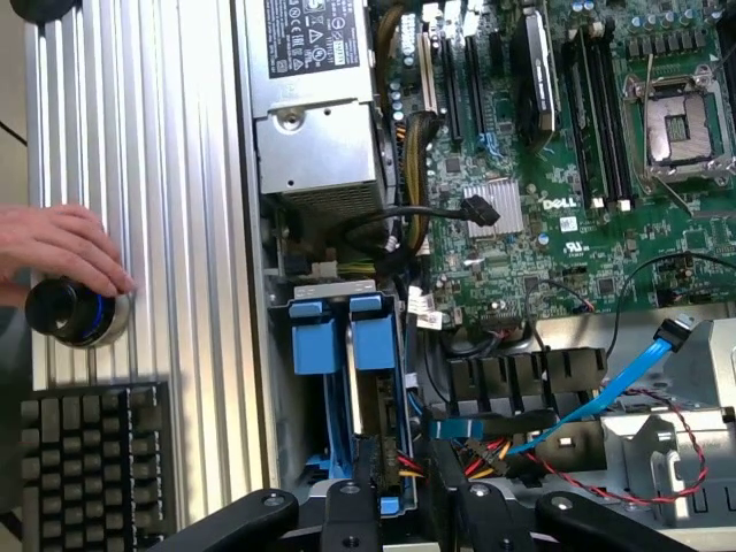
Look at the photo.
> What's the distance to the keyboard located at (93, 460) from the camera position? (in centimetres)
around 37.8 centimetres
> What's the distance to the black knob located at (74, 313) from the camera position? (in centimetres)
around 37.5 centimetres
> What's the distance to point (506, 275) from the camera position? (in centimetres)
around 37.4 centimetres
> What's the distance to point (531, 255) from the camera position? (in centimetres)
around 37.3 centimetres
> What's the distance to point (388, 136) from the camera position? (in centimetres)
around 39.2 centimetres
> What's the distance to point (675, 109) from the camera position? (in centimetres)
around 37.1 centimetres
